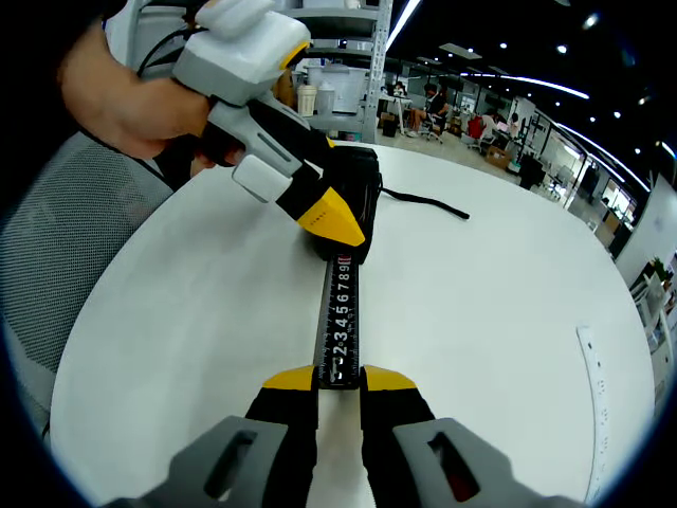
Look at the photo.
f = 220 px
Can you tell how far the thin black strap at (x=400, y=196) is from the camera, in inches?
11.0 inches
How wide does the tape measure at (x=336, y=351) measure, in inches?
1.0 inches
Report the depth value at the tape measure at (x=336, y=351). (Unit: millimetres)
122 millimetres
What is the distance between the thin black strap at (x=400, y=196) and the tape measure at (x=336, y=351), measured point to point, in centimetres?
22.4 centimetres
